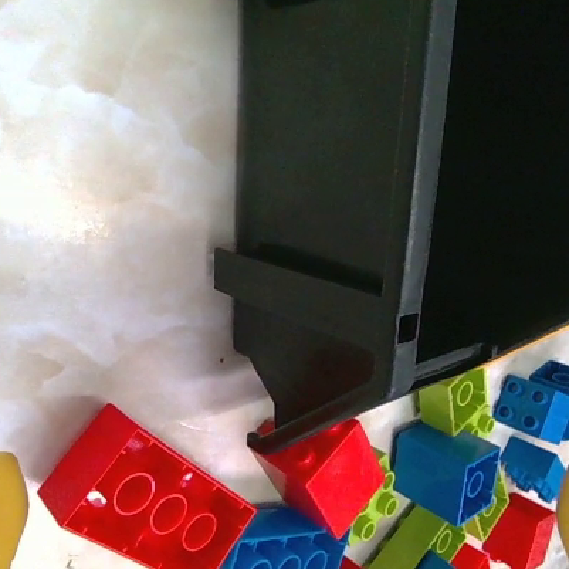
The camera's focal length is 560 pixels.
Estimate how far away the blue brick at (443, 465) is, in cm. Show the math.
True span ≈ 3.6 cm
Endpoints: (435, 513), (449, 438)
Span in pixels = √((449 - 435)² + (513 - 438)²) = 76 px
Distance from the camera = focal length × true span / span in pixels = 560 × 3.6 / 76 = 26.5 cm
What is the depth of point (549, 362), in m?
0.396
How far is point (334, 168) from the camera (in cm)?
14.6
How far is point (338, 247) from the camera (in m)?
0.147
